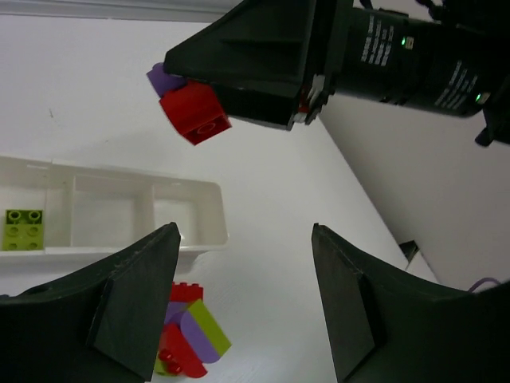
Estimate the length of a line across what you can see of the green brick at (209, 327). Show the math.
Real size ≈ 6.3 cm
Edge pixels: (193, 303), (226, 350)
Size in the image = √((226 − 193)² + (350 − 303)²) = 57 px
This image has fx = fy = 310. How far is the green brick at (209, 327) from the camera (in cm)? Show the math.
Depth = focal length × real size ÷ size in the image = 310 × 6.3 ÷ 57 = 34.3 cm
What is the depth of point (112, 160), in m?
0.415
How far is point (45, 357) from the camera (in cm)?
6.0
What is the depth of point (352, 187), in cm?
73.3
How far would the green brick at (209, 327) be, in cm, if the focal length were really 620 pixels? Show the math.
Depth = focal length × real size ÷ size in the image = 620 × 6.3 ÷ 57 = 68.5 cm
